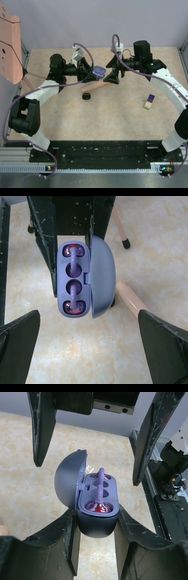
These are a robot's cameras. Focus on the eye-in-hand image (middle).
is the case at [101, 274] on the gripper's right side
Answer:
yes
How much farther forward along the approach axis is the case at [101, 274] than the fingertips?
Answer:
around 8 millimetres
